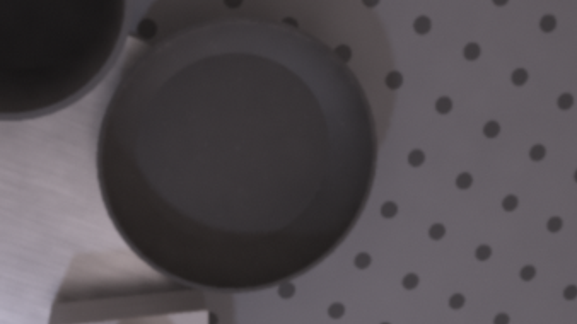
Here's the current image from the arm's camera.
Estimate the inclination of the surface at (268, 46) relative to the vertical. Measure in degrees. About 53°.
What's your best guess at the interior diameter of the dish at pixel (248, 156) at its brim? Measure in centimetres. About 12.9 centimeters.
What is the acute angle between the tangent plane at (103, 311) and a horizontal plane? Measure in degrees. About 90°.
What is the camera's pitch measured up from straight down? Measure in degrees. About 19°.
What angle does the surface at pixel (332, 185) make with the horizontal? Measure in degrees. About 36°.
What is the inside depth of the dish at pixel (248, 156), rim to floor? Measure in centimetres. About 2.1 centimeters.
